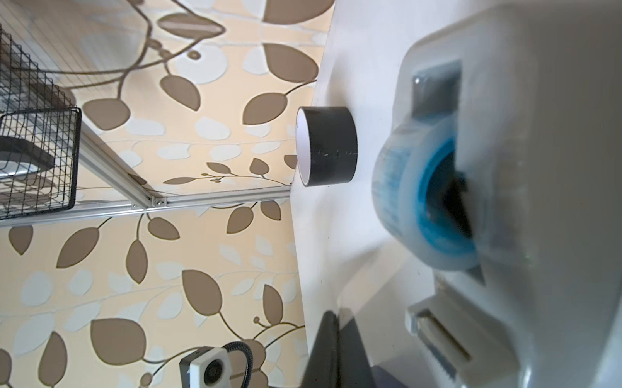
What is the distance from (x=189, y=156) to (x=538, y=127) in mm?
680

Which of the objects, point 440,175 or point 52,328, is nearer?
point 440,175

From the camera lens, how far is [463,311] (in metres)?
0.096

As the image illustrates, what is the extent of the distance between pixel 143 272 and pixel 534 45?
95.1 centimetres

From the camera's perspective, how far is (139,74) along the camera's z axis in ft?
1.328

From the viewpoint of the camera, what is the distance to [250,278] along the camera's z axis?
84.7cm

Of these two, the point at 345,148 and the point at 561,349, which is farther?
the point at 345,148

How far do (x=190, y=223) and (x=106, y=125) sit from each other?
0.421 metres

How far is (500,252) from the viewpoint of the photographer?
0.066 m

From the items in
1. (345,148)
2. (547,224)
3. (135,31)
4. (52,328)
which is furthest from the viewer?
(52,328)

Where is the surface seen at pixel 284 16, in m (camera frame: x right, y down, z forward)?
(-0.034, -0.223, 0.337)

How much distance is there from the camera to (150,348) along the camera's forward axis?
762 mm

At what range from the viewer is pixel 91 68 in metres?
0.388

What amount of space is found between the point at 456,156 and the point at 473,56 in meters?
0.023

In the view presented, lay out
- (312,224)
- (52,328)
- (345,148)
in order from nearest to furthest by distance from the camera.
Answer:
1. (345,148)
2. (312,224)
3. (52,328)

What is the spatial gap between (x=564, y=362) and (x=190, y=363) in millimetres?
314

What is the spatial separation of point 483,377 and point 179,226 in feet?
2.978

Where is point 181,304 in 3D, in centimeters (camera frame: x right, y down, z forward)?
(-35.9, 28.9, 80.0)

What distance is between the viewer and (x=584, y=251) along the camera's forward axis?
61 millimetres

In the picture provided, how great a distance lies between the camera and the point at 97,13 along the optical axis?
31.8 centimetres

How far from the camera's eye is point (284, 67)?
418 mm

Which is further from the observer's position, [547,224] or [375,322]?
[375,322]

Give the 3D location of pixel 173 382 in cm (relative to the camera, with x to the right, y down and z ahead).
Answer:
(-34.7, 45.1, 74.7)
